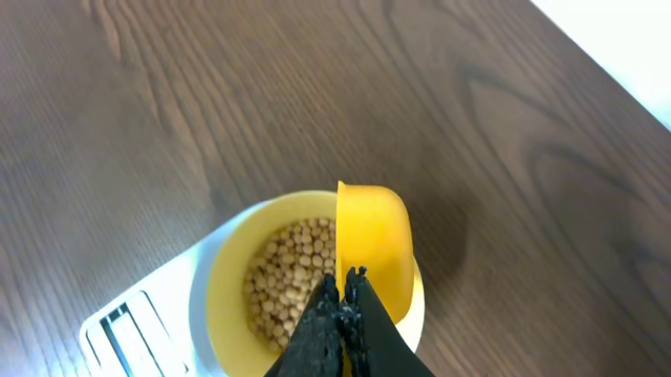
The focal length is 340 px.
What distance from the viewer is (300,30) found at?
32.0 cm

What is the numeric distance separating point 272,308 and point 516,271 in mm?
191

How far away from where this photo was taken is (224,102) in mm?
305

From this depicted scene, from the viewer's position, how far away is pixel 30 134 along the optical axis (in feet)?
0.99

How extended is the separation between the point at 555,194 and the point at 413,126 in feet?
0.42

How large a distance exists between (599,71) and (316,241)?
301mm

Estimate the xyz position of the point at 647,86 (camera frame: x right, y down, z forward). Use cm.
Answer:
(27.0, -8.6, 28.9)

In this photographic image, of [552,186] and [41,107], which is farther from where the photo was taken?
[41,107]

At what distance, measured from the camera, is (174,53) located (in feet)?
1.04

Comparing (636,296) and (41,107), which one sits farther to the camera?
(41,107)

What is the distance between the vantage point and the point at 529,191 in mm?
281

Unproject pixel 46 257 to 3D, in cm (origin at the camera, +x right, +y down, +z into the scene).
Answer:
(-23.5, 5.8, 27.7)

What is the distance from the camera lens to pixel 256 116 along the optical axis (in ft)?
0.99

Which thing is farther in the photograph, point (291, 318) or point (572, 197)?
point (572, 197)

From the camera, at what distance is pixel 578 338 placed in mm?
254

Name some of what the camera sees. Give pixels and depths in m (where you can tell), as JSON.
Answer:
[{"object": "bright yellow scoop", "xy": [374, 236]}, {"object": "pale yellow bowl", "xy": [226, 288], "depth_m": 0.201}]

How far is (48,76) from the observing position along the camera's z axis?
0.31 metres

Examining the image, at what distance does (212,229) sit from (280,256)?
0.295 feet
